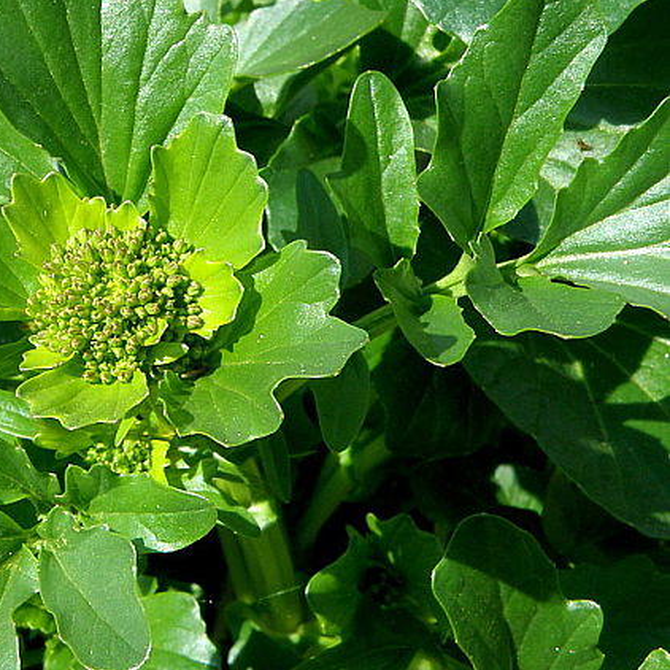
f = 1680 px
[request] Say the depth of the rosette of leaves @ [129, 289].
a) 28.6 cm
b) 19.1 cm
[reply] a
[request] Depth estimate for point [378, 134], please.
a) 18.9 cm
b) 7.4 cm
c) 30.2 cm
d) 11.8 cm
[reply] c
[request] What depth would a depth sensor at the camera report for the plant stem @ [262, 558]?
a) 119.7 cm
b) 34.6 cm
c) 18.6 cm
d) 64.3 cm
[reply] b
[request] What depth would a depth sensor at the camera report for point [631, 46]?
a) 21.3 cm
b) 36.6 cm
[reply] b
[request] So how far is the plant stem @ [262, 558] from the rosette of leaves @ [129, 289]?
a) 8.4 cm
b) 4.1 cm
[reply] a
[request] Work out how far the green flower bud @ [115, 299] is from the camera's viewpoint.
a) 13.6 cm
b) 28.5 cm
c) 59.8 cm
[reply] b
[request] Give the depth of point [142, 335] relative to the camera.
a) 28.5 cm
b) 56.2 cm
[reply] a
